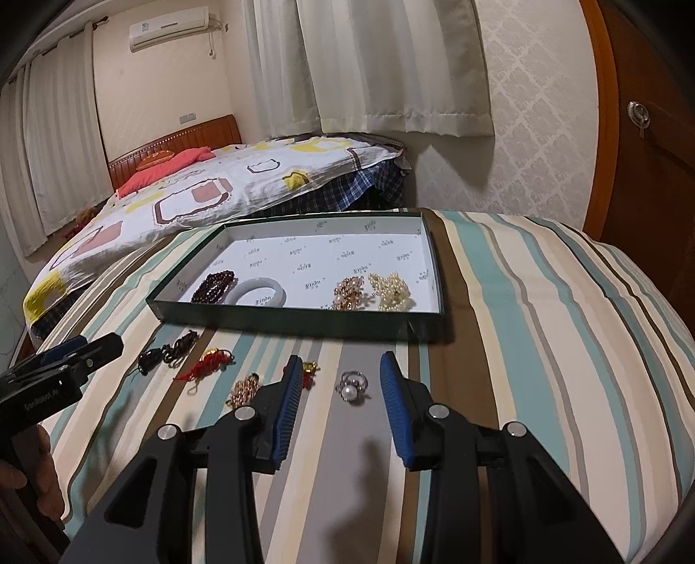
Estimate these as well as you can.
i need the depth for the spot at 287,112 Answer: around 115.9 centimeters
Roughly how much farther back than the spot at 225,198 is the spot at 195,125? Answer: around 125.8 centimeters
Which object has the greater depth, the spot at 237,422 or the spot at 155,169? Answer: the spot at 155,169
Estimate the true distance between the spot at 195,125 and the spot at 287,112. Answer: around 160.2 centimeters
